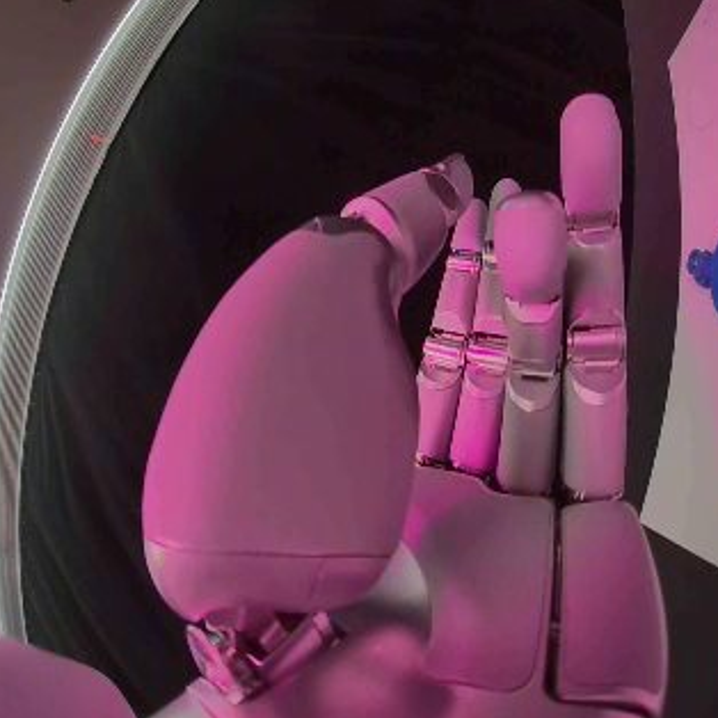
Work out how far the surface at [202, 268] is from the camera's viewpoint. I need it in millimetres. The depth of the surface at [202, 268] is 713 millimetres.
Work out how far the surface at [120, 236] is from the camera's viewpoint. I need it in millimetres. The depth of the surface at [120, 236] is 793 millimetres.
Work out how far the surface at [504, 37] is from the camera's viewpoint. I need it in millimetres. The depth of the surface at [504, 37] is 540 millimetres.
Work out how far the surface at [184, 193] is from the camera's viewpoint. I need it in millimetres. The depth of the surface at [184, 193] is 743 millimetres.
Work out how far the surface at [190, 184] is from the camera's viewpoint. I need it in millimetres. The depth of the surface at [190, 184] is 739 millimetres.
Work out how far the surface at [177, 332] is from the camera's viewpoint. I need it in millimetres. The depth of the surface at [177, 332] is 724 millimetres.
